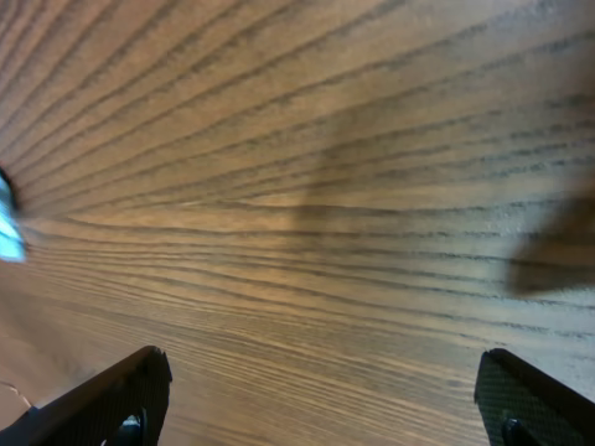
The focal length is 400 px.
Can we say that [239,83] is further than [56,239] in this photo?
No

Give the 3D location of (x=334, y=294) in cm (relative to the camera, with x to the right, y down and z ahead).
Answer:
(1.3, 2.5, 14.0)

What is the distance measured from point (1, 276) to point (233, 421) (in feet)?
0.880

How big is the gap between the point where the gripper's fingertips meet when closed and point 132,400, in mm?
41

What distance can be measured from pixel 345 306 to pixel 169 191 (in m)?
0.081

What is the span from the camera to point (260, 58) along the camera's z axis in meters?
0.104

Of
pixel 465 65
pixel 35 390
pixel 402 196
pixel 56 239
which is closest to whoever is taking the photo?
pixel 465 65

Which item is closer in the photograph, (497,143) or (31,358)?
(497,143)

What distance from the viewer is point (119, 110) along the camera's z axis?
149 mm

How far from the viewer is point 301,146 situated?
0.370 ft

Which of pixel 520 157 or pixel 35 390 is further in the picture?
pixel 35 390

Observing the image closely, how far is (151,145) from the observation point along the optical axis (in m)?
0.151

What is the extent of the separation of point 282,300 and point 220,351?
76 mm

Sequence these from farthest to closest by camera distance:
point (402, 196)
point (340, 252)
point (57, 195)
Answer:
1. point (57, 195)
2. point (340, 252)
3. point (402, 196)

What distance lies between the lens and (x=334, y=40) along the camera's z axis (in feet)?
0.299

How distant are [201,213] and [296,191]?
0.164 feet

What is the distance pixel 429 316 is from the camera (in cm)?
12.1

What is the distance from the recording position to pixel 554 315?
0.097m

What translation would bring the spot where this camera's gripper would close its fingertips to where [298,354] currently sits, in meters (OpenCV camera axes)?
(-0.005, 0.022, 0.079)

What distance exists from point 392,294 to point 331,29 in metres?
0.078

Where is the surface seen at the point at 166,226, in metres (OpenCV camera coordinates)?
(-0.055, 0.001, 0.175)

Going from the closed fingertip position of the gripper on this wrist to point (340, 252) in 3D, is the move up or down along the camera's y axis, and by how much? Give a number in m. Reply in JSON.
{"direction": "up", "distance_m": 0.025}

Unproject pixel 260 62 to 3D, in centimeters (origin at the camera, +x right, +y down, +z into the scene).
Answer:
(-0.9, -4.2, 10.5)

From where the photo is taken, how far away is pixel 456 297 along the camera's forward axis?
111 millimetres

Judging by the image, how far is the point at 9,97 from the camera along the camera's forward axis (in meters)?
0.189

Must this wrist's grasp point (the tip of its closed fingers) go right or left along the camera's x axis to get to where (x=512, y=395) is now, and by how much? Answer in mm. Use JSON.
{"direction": "right", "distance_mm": 36}

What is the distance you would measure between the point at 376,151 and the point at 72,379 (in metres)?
0.507
